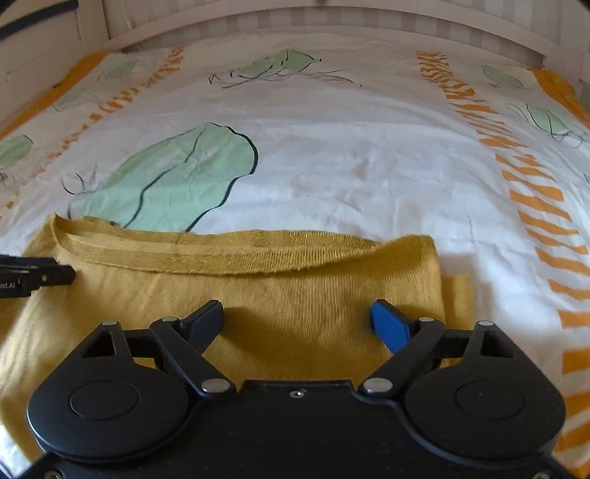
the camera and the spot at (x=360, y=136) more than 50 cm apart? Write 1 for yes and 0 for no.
0
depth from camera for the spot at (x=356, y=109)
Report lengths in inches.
roughly 12.7 in
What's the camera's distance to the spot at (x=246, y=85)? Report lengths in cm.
roughly 46.4 cm
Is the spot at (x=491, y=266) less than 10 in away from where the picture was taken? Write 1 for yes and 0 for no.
1
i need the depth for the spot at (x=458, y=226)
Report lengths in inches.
roughly 7.0 in
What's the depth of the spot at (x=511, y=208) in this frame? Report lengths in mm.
roughly 186 mm
